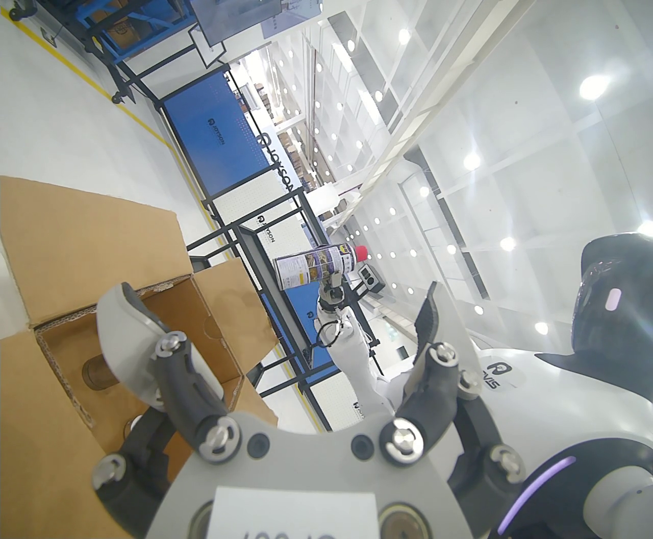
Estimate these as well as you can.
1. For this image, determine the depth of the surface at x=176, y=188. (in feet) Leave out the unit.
8.4
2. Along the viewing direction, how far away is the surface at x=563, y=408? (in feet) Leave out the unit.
1.0
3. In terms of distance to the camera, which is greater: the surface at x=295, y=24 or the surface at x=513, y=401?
surface at x=295, y=24
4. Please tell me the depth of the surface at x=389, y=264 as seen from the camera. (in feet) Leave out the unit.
23.2
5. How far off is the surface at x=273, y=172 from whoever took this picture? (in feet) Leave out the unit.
10.5
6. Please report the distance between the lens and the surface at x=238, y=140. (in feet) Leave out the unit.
10.2
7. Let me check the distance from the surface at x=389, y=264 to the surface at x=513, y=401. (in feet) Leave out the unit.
23.2
